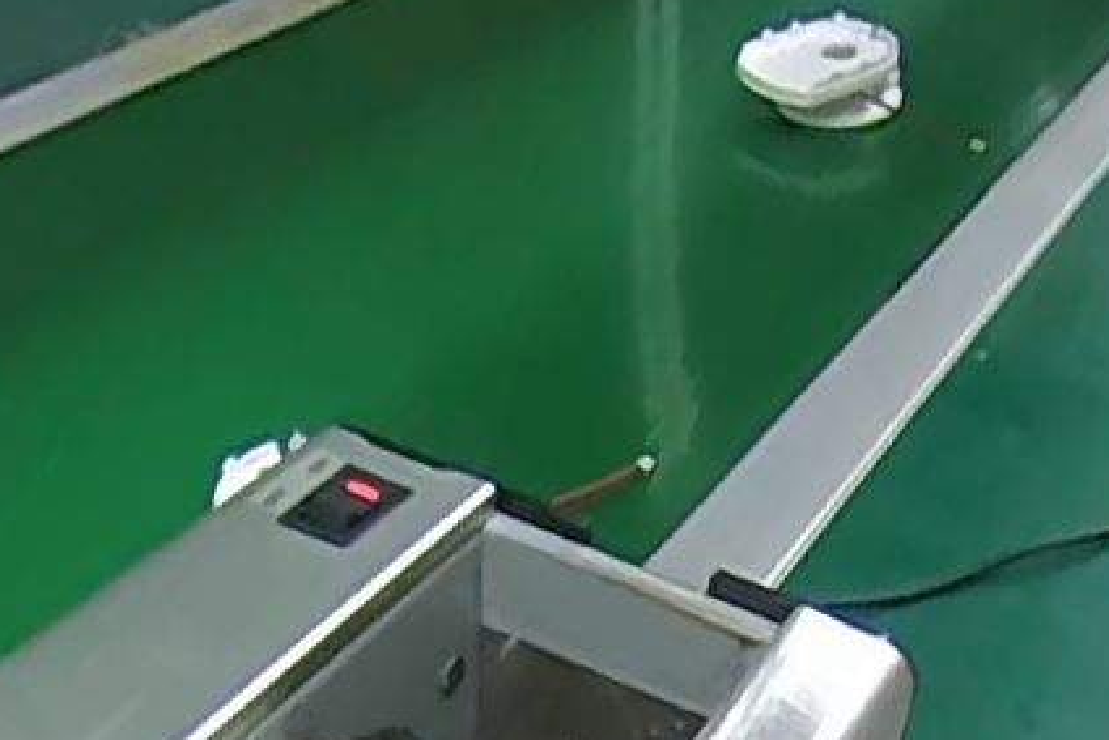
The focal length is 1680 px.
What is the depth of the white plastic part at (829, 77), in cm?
88.2
